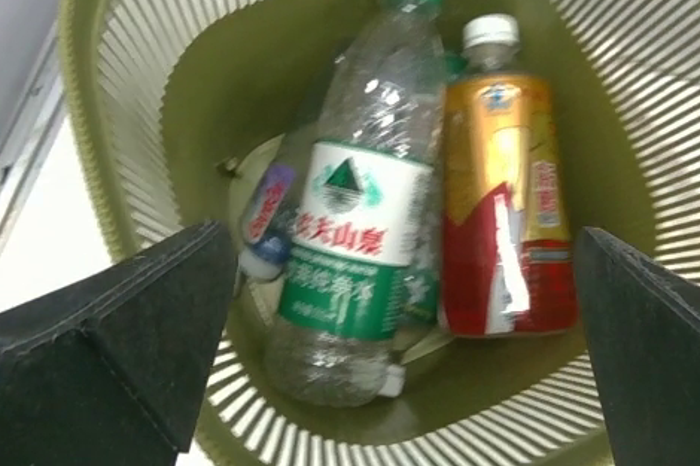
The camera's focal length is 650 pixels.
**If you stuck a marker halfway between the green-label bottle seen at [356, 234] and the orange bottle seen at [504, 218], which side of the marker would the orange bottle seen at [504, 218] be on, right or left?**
right

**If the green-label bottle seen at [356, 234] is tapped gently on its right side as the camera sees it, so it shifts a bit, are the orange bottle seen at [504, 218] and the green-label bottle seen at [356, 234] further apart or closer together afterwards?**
further apart

